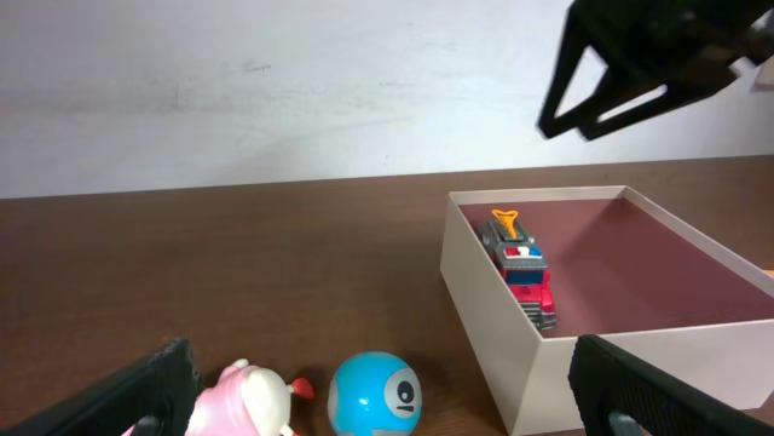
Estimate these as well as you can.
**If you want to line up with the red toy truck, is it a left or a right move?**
right

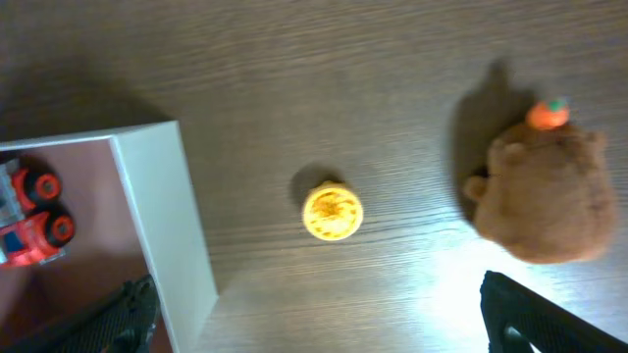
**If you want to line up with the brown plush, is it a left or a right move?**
right

